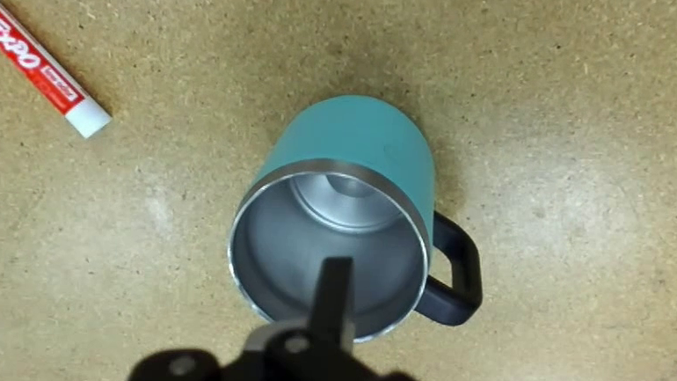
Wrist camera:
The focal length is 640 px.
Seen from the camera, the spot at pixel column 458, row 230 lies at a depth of 37.5 cm.
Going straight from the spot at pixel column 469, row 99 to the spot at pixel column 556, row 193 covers 8.0 cm.
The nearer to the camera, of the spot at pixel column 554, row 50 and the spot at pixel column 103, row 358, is the spot at pixel column 554, row 50.
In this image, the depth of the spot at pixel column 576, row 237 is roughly 39.2 cm.
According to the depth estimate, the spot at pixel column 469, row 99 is 36.7 cm from the camera.
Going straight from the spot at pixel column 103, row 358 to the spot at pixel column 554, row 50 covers 39.0 cm.
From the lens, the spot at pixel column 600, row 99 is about 35.3 cm away.
